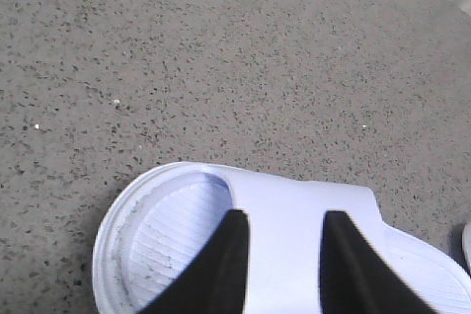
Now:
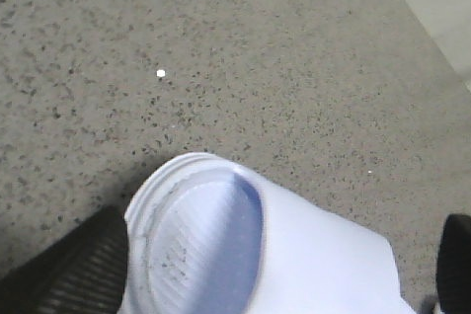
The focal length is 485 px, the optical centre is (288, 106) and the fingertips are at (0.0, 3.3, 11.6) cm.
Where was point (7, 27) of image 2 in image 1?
out of view
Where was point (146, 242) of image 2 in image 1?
[118, 263]
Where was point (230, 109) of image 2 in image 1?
[197, 112]
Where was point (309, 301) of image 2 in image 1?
[294, 269]
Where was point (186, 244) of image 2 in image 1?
[169, 252]
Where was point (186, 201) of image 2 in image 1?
[158, 213]
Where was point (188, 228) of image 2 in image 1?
[167, 237]
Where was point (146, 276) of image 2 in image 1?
[125, 292]
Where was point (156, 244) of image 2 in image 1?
[134, 261]
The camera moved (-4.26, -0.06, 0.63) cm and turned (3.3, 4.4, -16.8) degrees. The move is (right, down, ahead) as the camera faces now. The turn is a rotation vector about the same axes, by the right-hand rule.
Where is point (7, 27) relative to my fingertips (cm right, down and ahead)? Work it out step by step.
Same point in image 1: out of view, so can't triangulate
Estimated depth ≈ 18.5 cm
Right of the camera = (x - centre x) · depth / focal length = (7 - 288) · 18.5 / 485 = -10.7 cm
Down from the camera = (y - centre y) · depth / focal length = (27 - 106) · 18.5 / 485 = -3.0 cm
Offset = (right, down, depth) - fingertips = (-10.7, -3.0, 18.5) - (0.0, 3.3, 11.6) = (-10.7, -6.3, 6.9) cm
Between the fingers? no
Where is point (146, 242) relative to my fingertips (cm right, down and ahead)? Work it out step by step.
Same point in image 1: (118, 263)
Lens distortion: small
Corrected for the turn = (118, 263) rotated by (-3.3, -4.4, 16.8) degrees = (27, 235)
Parallax in x = 27 - 146 = -119 px
Pixels from centre = 27 - 288 = -261 px
Depth = (focal length · move right - pixels from centre · move ahead) / parallax = (485 · (-4.26) - (-261) · 0.63) / (-119) = (-2066.1 - (-164.43)) / (-119) = -1901.67 / (-119) = 16.0 cm
Right of the camera = (x - centre x) · depth / focal length = (146 - 288) · 16.0 / 485 = -4.7 cm
Down from the camera = (y - centre y) · depth / focal length = (242 - 106) · 16.0 / 485 = 4.5 cm
Offset = (right, down, depth) - fingertips = (-4.7, 4.5, 16.0) - (0.0, 3.3, 11.6) = (-4.7, 1.2, 4.4) cm
Between the fingers? no
